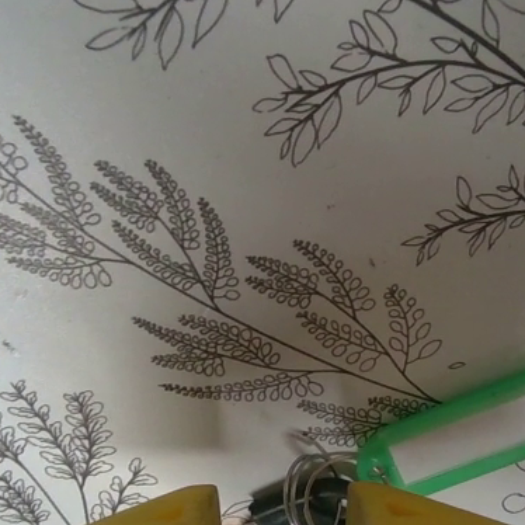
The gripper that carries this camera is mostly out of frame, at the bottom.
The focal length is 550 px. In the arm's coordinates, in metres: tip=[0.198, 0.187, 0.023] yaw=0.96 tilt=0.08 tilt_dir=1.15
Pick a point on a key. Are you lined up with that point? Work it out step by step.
Key: pixel (263, 524)
Spot straight below the gripper: (277, 452)
Offset right in the picture ≈ -0.004 m
Offset up in the picture ≈ -0.016 m
Picture right, in the arm's axes = (cos(yaw), sin(yaw)) = (cos(0.96), sin(0.96)) = (0.574, 0.819)
Picture up, in the arm's axes = (-sin(yaw), cos(yaw)) = (-0.819, 0.574)
Move = offset right * picture right + offset up * picture up = -0.004 * (0.574, 0.819) + (-0.016) * (-0.819, 0.574) = (0.011, -0.012) m
New position = tip + move = (0.198, 0.187) + (0.011, -0.012) = (0.209, 0.175) m
Length of the move = sqrt(0.011^2 + (-0.012)^2) = 0.016 m
Lined up (within 0.02 m)? 0.016 < 0.02, so yes
